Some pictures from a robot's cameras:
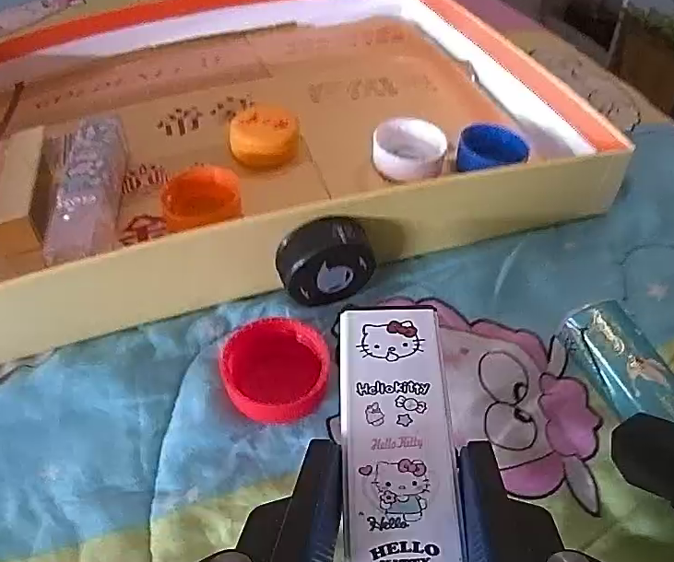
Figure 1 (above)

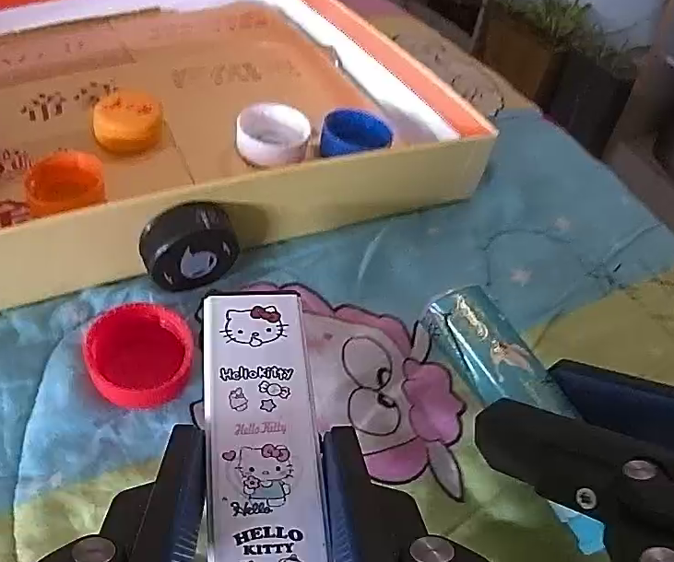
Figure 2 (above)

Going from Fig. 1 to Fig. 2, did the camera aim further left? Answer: no
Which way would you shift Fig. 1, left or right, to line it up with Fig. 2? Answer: left
